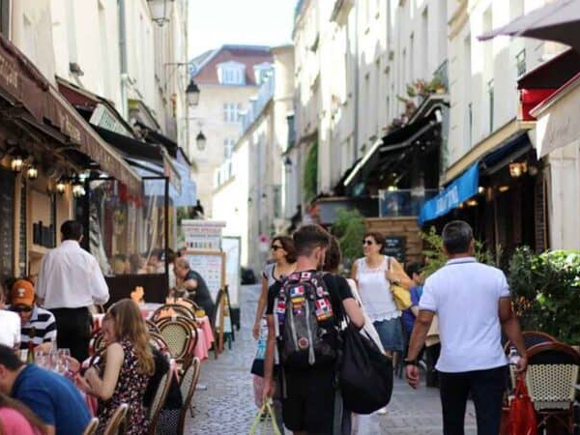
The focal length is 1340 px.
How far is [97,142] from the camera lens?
12931mm

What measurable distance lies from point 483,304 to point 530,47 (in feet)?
34.7

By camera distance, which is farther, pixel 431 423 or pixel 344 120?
pixel 344 120

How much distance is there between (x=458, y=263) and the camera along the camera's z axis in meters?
8.21

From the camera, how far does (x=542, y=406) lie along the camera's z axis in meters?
9.97

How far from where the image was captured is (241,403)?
1484 centimetres

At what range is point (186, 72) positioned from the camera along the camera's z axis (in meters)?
61.4

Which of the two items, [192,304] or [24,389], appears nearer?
[24,389]

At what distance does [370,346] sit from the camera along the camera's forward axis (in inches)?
315

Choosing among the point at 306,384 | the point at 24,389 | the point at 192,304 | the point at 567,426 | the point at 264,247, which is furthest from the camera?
the point at 264,247

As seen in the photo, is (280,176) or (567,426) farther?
(280,176)

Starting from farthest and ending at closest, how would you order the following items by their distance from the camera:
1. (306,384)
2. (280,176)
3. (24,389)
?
(280,176), (306,384), (24,389)

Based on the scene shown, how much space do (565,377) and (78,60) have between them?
1469cm

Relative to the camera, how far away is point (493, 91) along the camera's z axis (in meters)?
21.2

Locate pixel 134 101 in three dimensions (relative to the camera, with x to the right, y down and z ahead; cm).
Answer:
(-354, -264, 3053)

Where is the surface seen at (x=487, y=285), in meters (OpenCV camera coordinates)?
(1.20, 0.41, 8.11)

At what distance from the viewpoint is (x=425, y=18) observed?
97.0ft

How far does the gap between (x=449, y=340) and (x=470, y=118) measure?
53.0 feet

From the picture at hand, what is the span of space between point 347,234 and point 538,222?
10.7m

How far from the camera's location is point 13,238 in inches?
642

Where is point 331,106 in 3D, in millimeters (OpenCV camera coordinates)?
(1589, -4282, 51787)

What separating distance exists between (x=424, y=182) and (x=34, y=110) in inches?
885

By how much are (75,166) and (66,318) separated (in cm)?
562
